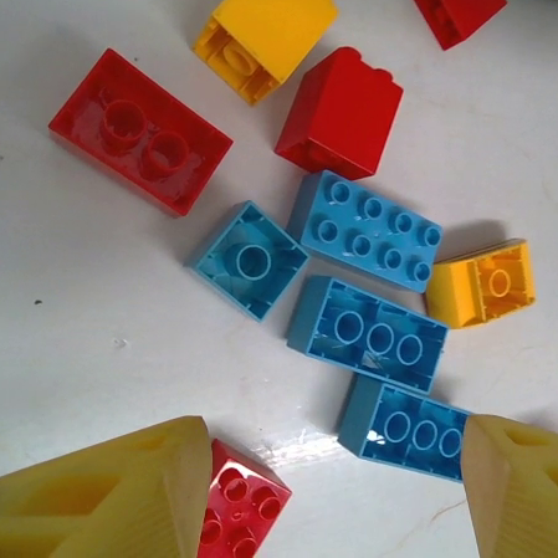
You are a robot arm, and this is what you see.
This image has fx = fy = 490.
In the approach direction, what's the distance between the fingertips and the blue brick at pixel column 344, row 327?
9.8 cm

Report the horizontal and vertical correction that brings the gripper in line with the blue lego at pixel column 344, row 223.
0.4 cm to the right, 0.0 cm up

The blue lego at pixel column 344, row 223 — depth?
19.5 cm

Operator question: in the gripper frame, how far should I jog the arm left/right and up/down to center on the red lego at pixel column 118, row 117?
7.0 cm to the left, 4.5 cm up

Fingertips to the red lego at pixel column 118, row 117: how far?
12.5 cm

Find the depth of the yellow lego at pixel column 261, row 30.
16.5 cm

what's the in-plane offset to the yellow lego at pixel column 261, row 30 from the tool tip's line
2.5 cm to the left, 7.0 cm up

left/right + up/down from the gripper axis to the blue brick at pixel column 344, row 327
0.5 cm to the right, 3.9 cm down

